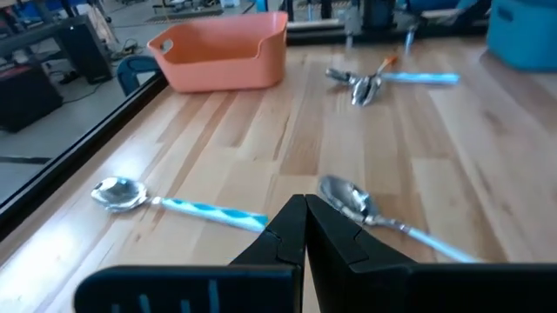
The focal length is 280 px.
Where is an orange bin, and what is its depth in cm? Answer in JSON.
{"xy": [218, 53], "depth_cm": 51.9}
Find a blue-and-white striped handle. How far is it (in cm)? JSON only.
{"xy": [449, 78], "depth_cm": 37.3}
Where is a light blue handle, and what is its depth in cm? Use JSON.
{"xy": [416, 234], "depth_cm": 20.4}
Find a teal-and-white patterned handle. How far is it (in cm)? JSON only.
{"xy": [250, 221], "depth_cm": 22.6}
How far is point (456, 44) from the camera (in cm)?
47.6
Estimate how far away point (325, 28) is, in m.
0.575
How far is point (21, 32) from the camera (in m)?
2.866
